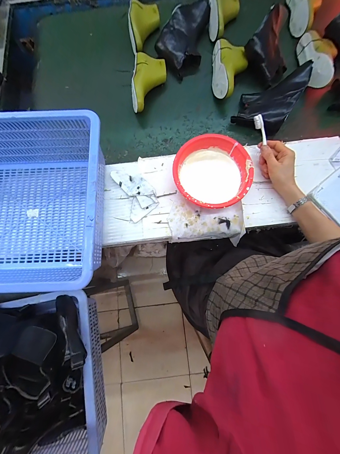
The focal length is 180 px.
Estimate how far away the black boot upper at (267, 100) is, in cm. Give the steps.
Opposite edges: (311, 61), (265, 134)
Actual span ≈ 26.5 cm
Span in the image = √((311 - 265)² + (134 - 61)²) = 86 px
Distance = focal length · actual span / span in the image = 180 · 26.5 / 86 = 55.5 cm
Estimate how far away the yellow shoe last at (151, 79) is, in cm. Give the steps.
Opposite edges: (144, 53), (135, 113)
Actual span ≈ 19.9 cm
Span in the image = √((144 - 135)² + (113 - 53)²) = 61 px
Distance = focal length · actual span / span in the image = 180 · 19.9 / 61 = 58.7 cm
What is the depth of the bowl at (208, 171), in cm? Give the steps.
Opposite edges: (172, 171), (253, 171)
Actual span ≈ 21.3 cm
Span in the image = 253 - 172 = 81 px
Distance = focal length · actual span / span in the image = 180 · 21.3 / 81 = 47.3 cm
